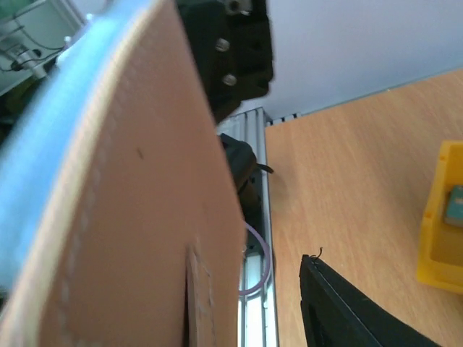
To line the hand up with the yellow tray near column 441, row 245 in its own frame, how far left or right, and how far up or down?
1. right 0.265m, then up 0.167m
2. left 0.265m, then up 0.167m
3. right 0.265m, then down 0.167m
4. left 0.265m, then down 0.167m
3. right 0.265m, then down 0.167m

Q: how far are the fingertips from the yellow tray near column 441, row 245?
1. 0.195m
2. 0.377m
2. 0.377m

